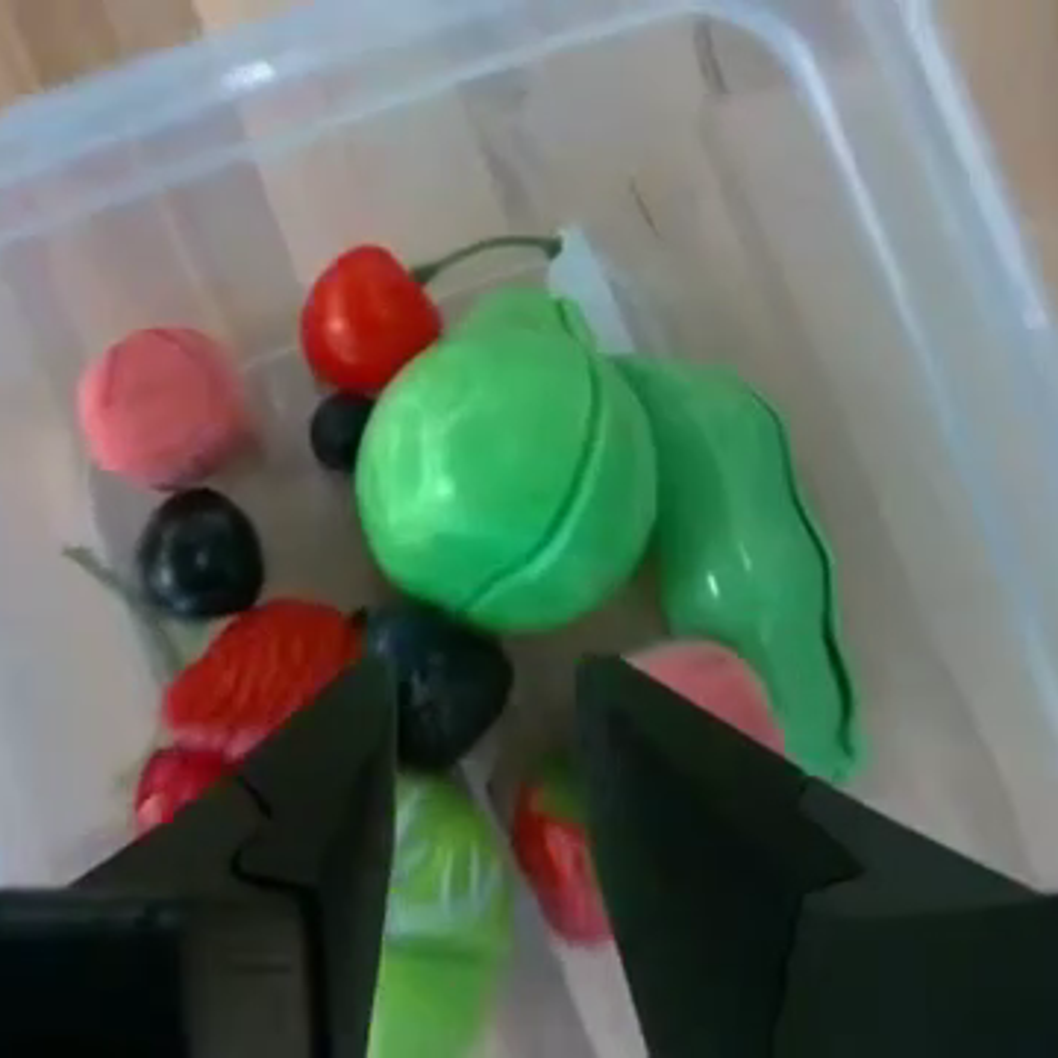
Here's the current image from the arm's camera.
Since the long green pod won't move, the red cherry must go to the right in the image to meet it.
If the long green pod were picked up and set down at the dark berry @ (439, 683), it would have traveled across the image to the left.
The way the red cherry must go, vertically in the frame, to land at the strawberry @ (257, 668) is down.
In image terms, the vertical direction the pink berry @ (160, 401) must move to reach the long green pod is down.
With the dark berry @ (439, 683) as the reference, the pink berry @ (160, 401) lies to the left in the picture.
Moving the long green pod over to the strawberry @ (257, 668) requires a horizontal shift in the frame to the left.
